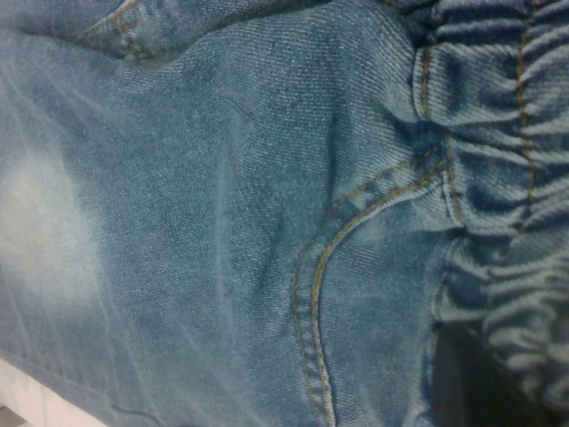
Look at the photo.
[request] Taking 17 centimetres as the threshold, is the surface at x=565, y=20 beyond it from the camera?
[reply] no
